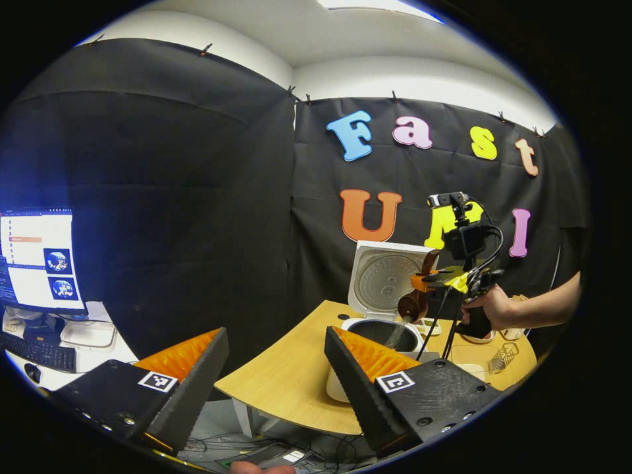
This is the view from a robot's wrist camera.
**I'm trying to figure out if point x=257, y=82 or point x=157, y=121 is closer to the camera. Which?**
Point x=157, y=121.

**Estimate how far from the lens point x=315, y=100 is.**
43.3 inches.

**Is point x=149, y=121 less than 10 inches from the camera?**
No.

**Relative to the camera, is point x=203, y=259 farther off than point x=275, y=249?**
No.

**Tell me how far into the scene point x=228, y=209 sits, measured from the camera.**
31.7 inches.

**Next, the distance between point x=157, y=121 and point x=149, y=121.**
1.2 inches.

